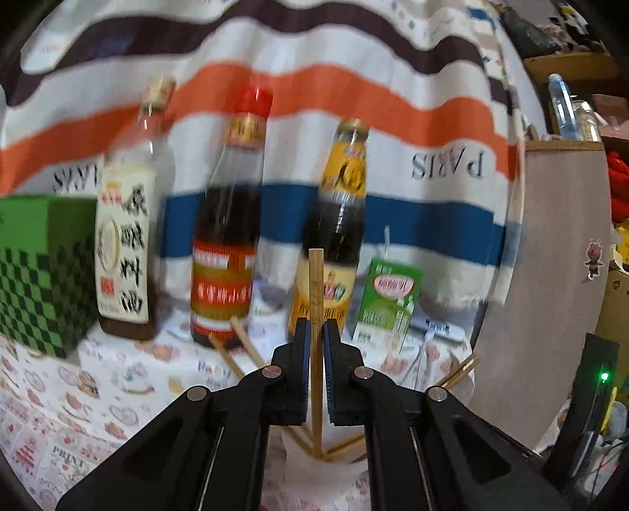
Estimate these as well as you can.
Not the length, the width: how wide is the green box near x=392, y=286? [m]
0.064 m

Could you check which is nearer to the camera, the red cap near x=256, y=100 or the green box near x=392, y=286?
the red cap

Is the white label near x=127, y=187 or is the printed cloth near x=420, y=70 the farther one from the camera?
the printed cloth

